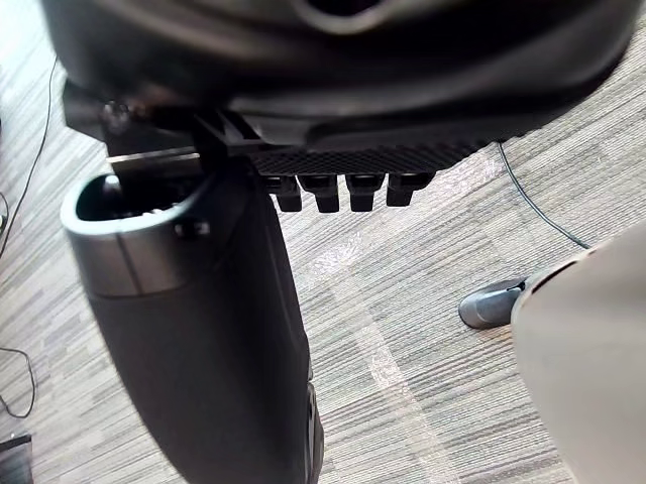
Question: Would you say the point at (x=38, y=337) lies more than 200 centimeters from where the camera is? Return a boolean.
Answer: false

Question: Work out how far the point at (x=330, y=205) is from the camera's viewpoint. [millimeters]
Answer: 141 millimeters

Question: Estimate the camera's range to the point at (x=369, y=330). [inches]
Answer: 24.3 inches

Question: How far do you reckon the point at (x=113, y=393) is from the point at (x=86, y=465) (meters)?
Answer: 0.269 meters

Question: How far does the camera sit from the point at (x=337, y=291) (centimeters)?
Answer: 65.2 centimeters

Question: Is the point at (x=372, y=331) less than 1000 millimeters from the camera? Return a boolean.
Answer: true

